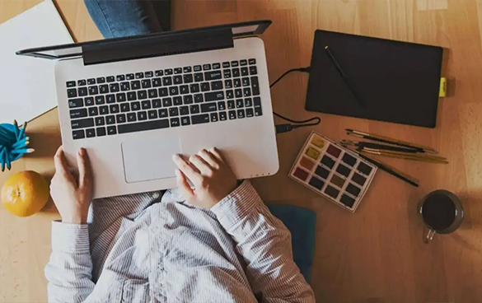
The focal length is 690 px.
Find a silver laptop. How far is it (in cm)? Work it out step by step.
Position in the image: (166, 104)
Edges: (59, 109), (269, 97)
Span in pixels = √((269 - 59)² + (109 - 97)²) = 210 px
Actual span ≈ 37.9 cm
Distance from the camera = focal length · actual span / span in pixels = 690 · 37.9 / 210 = 124.5 cm
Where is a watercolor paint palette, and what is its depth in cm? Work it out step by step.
Position in the image: (333, 171)
Edges: (300, 151), (366, 191)
Span in pixels = √((366 - 300)² + (191 - 151)²) = 77 px
Actual span ≈ 15.1 cm
Distance from the camera = focal length · actual span / span in pixels = 690 · 15.1 / 77 = 135.3 cm
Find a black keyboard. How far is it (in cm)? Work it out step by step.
Position in the image: (163, 98)
Edges: (71, 109), (259, 86)
Span in pixels = √((259 - 71)² + (109 - 86)²) = 189 px
Actual span ≈ 34.1 cm
Distance from the camera = focal length · actual span / span in pixels = 690 · 34.1 / 189 = 124.5 cm
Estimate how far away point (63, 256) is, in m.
1.257
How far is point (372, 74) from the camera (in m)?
1.376
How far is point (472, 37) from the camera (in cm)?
138.4
